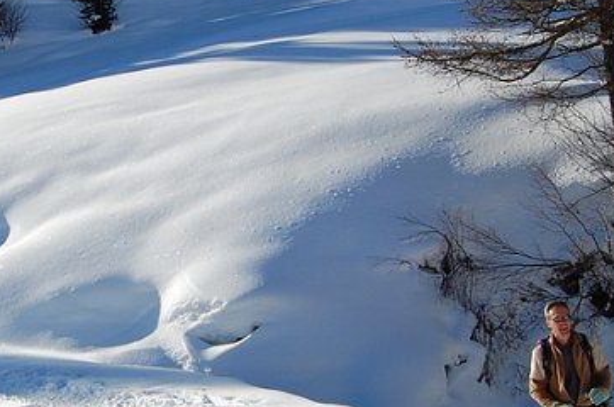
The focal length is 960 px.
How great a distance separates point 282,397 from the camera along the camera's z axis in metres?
10.7

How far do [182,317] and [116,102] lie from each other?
8331 millimetres

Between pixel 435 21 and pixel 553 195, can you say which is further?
pixel 435 21

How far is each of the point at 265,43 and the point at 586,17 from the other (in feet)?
38.6

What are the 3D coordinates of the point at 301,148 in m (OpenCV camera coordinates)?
(-0.13, -0.91, 16.04)

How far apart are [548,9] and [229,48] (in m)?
12.3

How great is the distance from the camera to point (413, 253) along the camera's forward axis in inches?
546

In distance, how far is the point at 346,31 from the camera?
24068mm

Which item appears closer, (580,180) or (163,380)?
(163,380)

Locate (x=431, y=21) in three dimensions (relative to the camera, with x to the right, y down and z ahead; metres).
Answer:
(2.86, -4.30, 23.50)

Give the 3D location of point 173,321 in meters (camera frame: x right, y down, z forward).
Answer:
(-1.80, 1.59, 12.87)

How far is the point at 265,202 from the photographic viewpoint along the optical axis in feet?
48.4

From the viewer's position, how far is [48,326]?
1318cm

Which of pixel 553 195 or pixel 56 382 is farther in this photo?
pixel 553 195

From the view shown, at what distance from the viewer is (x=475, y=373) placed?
12.7m

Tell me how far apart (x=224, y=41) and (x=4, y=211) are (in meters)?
11.8

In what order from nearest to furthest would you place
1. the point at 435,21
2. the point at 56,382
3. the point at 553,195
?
1. the point at 56,382
2. the point at 553,195
3. the point at 435,21

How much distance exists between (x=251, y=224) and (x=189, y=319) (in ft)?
6.86

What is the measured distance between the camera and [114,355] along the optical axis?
12.5 metres

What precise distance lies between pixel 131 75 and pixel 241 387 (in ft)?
43.1

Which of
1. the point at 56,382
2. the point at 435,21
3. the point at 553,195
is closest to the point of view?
the point at 56,382

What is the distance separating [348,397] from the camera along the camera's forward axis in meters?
11.9

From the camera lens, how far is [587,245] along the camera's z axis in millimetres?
13866
